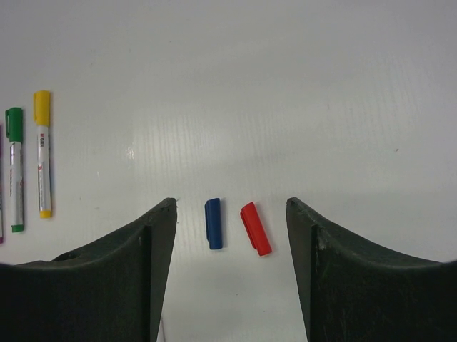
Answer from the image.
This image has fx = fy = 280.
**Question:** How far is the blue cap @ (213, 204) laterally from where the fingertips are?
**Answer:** 1.5 cm to the left

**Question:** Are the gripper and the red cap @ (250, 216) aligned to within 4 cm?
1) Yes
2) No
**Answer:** 2

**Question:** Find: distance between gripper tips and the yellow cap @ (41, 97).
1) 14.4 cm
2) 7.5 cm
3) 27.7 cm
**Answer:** 3

